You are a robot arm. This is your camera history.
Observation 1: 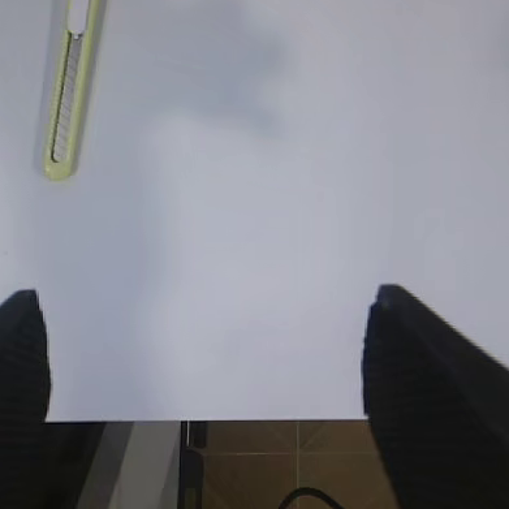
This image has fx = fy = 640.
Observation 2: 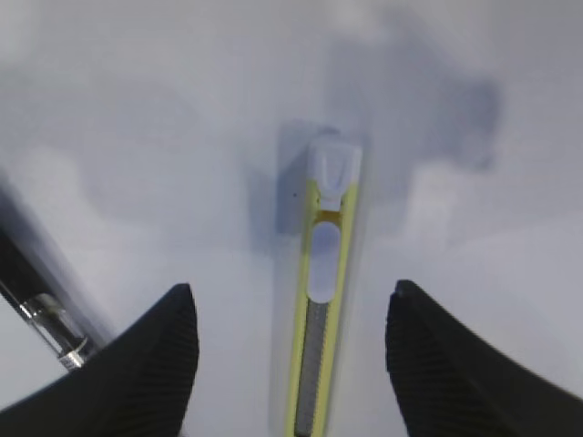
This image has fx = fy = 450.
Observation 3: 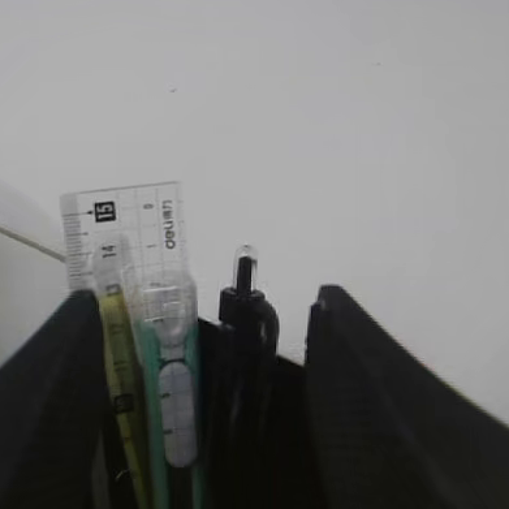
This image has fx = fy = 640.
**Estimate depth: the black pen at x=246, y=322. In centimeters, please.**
16.6 cm.

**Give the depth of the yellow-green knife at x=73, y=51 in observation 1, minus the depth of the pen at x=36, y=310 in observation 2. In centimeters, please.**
17.3 cm.

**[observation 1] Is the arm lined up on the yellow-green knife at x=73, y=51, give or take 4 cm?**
No.

